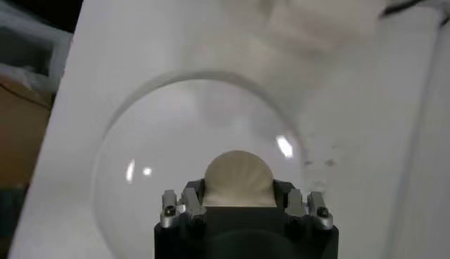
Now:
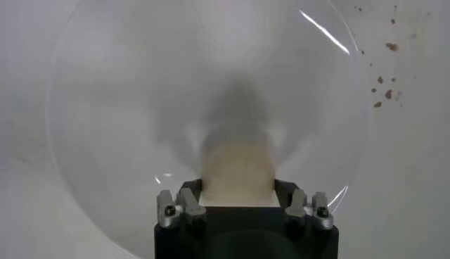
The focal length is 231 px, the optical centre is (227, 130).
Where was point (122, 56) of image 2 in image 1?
[150, 136]
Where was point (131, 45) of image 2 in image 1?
[157, 130]
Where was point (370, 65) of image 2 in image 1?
[313, 172]
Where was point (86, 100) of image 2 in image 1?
[120, 160]
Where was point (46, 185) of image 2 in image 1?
[77, 207]
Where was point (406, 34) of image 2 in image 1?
[341, 156]
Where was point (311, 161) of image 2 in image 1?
hidden
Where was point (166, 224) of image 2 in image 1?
on the gripper
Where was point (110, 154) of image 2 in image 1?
[126, 197]
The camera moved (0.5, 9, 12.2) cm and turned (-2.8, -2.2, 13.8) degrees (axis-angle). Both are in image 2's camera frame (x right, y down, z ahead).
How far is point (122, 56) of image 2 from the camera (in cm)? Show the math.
Match in image 1: (150, 136)
Lens distortion: small
Corrected for the turn = (150, 136) rotated by (2.8, 2.2, -13.8) degrees = (162, 142)
Parallax in y = 142 − 56 = 86 px
Pixels from centre = 142 − 130 = 12 px
Depth = (focal length × move down − pixels from centre × move ahead) / parallax = (231 × 9 − 12 × 12.2) / 86 = (2079 − 146.4) / 86 = 1932.6 / 86 = 22.5 cm
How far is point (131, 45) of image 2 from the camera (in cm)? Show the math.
Match in image 1: (157, 130)
Lens distortion: small
Corrected for the turn = (157, 130) rotated by (2.8, 2.2, -13.8) degrees = (167, 134)
Parallax in y = 134 − 45 = 89 px
Pixels from centre = 134 − 130 = 4 px
Depth = (focal length × move down − pixels from centre × move ahead) / parallax = (231 × 9 − 4 × 12.2) / 89 = (2079 − 48.8) / 89 = 2030.2 / 89 = 22.8 cm
